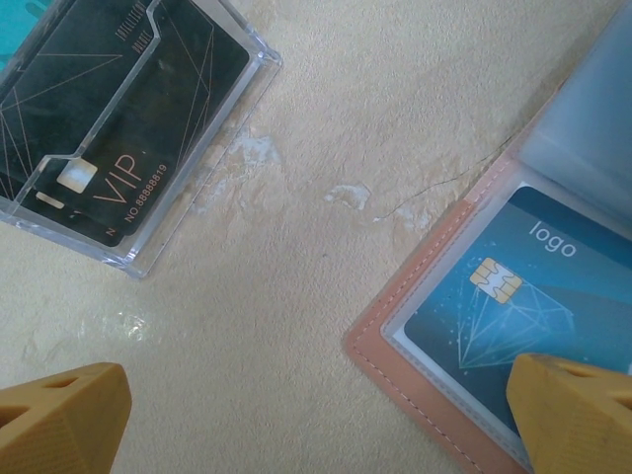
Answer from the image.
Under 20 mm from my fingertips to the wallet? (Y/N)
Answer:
N
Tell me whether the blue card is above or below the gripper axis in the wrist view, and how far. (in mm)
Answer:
Roughly 12 mm up.
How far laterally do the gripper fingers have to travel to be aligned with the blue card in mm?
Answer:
Just about 48 mm to the right.
